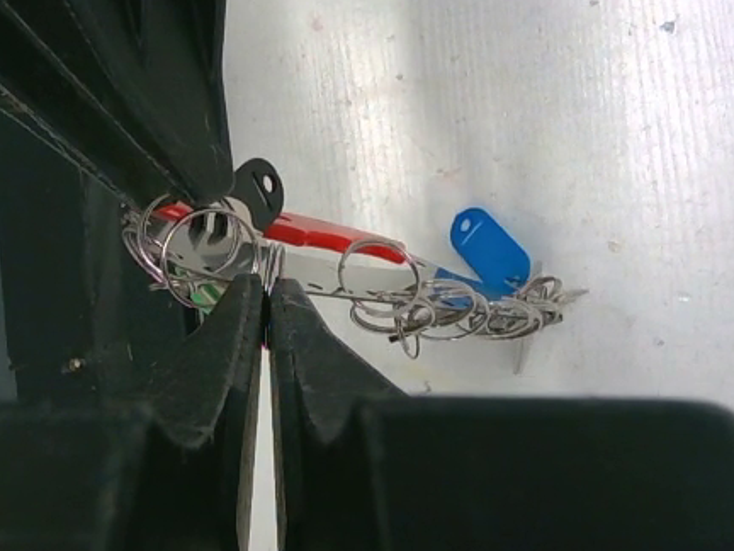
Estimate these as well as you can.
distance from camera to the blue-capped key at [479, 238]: 30.2 cm.
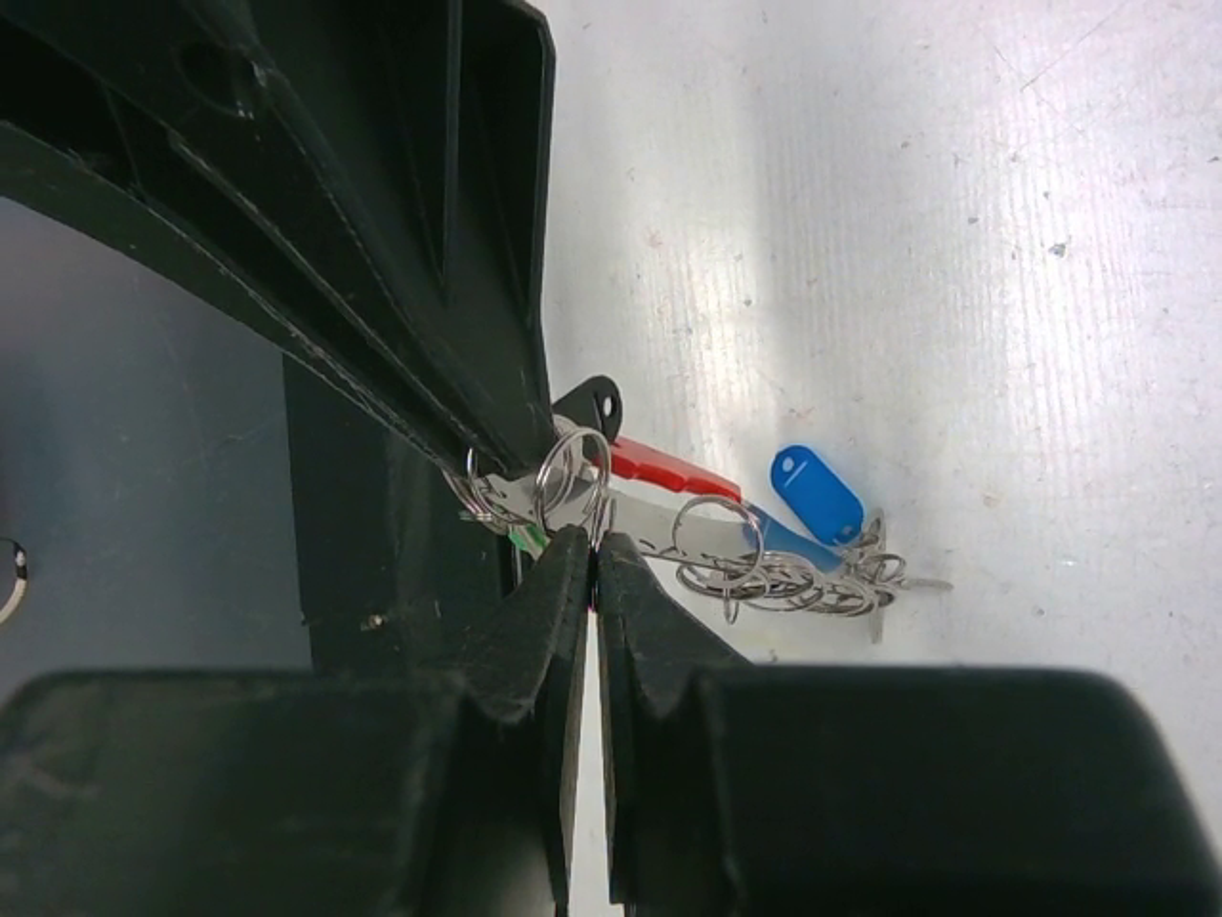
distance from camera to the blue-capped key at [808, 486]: 29.9 cm.
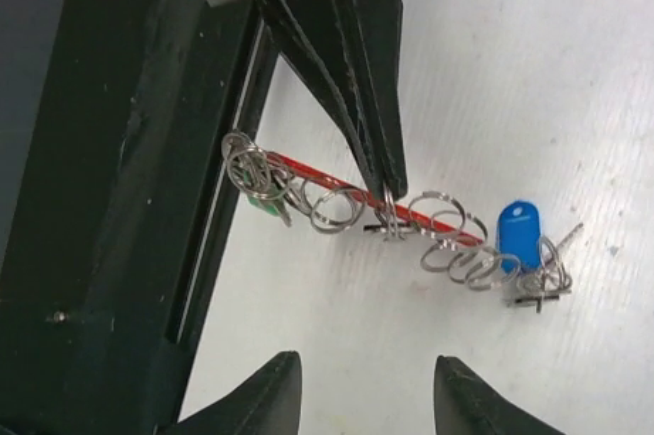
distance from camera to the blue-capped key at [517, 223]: 30.0 cm.
